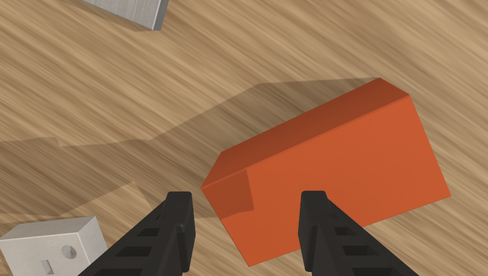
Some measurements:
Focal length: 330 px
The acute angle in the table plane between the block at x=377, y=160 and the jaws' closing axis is 28 degrees.
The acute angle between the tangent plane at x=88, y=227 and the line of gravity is 0 degrees.
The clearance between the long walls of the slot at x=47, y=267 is 0.5 cm.
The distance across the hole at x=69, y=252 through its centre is 0.9 cm.
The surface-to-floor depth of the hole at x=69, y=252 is 0.5 cm.
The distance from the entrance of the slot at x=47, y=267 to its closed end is 0.3 cm.
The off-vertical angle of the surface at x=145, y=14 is 90 degrees.
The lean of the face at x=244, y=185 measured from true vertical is 90 degrees.
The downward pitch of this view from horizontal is 70 degrees.
